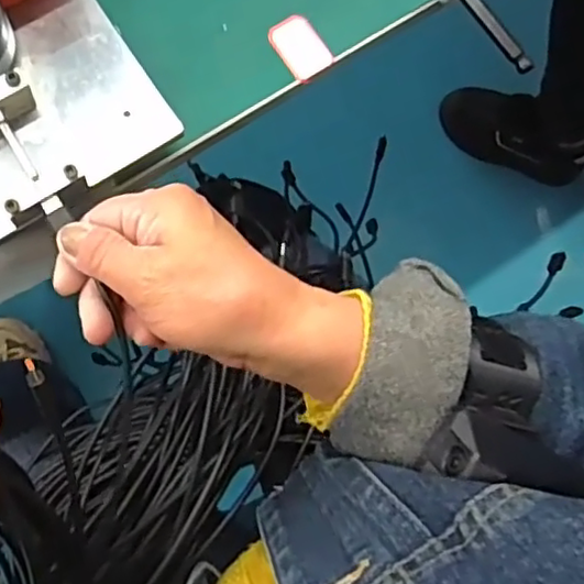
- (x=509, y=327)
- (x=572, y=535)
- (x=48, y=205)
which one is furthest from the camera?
(x=509, y=327)

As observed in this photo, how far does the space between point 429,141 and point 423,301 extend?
97.9cm

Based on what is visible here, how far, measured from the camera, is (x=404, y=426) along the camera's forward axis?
0.30 m

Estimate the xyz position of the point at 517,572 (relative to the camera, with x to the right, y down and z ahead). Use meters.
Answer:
(0.063, 0.079, 0.225)

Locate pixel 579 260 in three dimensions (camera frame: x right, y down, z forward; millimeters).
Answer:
(494, -69, 1304)

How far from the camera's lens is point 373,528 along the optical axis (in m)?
0.28

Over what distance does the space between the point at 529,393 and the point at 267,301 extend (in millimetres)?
117

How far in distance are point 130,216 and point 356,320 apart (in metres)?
0.10

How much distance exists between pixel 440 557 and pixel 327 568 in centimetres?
5.1

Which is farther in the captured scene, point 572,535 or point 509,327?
point 509,327

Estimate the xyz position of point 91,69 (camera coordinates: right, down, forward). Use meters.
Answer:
(-0.102, -0.113, 0.326)

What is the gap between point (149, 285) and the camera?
0.27 metres

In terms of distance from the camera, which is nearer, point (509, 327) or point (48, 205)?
point (48, 205)

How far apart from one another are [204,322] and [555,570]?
0.14m

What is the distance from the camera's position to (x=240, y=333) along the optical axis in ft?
0.90

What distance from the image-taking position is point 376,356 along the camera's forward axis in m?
0.29

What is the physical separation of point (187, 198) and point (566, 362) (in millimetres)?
176

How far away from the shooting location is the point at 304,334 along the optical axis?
0.931 feet

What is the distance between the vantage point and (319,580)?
271 millimetres

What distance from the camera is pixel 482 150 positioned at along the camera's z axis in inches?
47.32

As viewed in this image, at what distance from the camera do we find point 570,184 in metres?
1.19

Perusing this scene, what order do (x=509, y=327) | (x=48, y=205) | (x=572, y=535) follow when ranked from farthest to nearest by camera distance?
(x=509, y=327) > (x=48, y=205) > (x=572, y=535)
